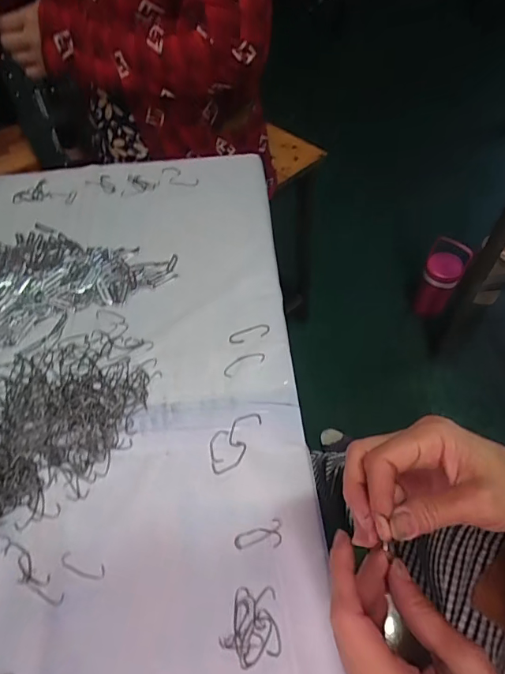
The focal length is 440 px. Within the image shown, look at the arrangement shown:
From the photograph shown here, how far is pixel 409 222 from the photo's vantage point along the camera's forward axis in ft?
4.920

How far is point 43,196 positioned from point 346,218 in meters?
0.871

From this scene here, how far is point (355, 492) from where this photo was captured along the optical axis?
268 mm

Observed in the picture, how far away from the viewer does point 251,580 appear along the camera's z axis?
38.0cm

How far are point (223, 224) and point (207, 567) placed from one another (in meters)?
0.441

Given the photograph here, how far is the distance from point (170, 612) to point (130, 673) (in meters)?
0.048

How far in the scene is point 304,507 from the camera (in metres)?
0.408

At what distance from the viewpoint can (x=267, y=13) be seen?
1.836ft

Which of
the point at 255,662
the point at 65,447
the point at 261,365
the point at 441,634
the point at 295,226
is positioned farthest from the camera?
the point at 295,226

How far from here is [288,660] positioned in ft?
1.138

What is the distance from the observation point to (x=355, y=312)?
5.348 ft

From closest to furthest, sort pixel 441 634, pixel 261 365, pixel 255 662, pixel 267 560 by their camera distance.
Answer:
pixel 441 634
pixel 255 662
pixel 267 560
pixel 261 365

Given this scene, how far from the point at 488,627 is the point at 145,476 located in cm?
36.1

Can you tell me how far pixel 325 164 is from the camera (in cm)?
107.1

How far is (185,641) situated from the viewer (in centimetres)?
35.4

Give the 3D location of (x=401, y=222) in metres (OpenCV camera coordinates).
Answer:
(0.489, -0.375, 1.460)

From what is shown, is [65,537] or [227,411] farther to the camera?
[227,411]

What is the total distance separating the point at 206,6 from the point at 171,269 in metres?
0.332

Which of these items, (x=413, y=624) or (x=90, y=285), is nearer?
(x=413, y=624)

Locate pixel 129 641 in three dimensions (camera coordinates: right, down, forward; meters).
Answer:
(-0.098, 0.243, 0.354)

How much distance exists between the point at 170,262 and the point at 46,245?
0.179 metres

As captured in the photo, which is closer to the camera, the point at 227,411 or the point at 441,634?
the point at 441,634

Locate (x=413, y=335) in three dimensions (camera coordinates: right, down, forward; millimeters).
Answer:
(559, -4, 1538)
